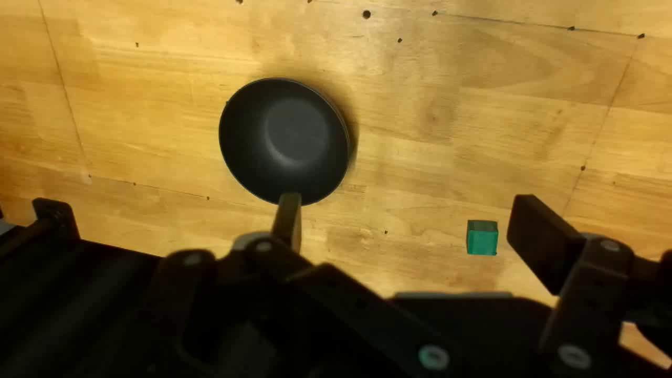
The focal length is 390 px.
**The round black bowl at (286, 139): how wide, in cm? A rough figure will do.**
around 18 cm

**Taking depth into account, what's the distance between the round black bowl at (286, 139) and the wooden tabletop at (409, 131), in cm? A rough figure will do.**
around 17 cm

